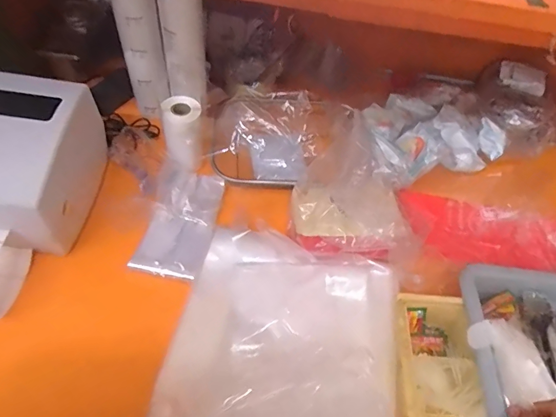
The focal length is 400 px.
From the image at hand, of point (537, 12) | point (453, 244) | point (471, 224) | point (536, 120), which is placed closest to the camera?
point (537, 12)

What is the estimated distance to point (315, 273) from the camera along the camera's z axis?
2.009ft

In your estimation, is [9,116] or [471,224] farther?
[471,224]

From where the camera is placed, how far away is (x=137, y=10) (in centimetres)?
61.6

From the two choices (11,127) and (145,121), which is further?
(145,121)

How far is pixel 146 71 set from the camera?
711 millimetres

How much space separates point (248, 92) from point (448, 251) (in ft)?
1.488

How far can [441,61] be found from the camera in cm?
104.4

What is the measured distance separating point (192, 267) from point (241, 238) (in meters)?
0.089

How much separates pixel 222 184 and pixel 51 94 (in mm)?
277

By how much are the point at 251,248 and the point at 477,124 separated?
55.3 cm

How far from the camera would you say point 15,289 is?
0.585 m

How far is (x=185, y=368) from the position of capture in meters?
0.528

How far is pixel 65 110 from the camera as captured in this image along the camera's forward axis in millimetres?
557

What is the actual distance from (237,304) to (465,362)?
12.72 inches

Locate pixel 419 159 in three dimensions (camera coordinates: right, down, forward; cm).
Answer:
(27.0, -9.3, 73.3)

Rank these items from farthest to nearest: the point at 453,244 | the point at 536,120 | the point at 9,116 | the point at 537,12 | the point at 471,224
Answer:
the point at 536,120 → the point at 471,224 → the point at 453,244 → the point at 9,116 → the point at 537,12

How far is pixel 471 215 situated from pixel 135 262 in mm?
588

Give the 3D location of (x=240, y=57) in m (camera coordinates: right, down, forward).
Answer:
(-0.077, -0.315, 0.827)

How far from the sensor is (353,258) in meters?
0.616

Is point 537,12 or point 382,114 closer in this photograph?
point 537,12

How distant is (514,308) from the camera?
0.561 m

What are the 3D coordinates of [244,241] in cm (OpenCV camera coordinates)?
(-5.1, 5.0, 62.3)
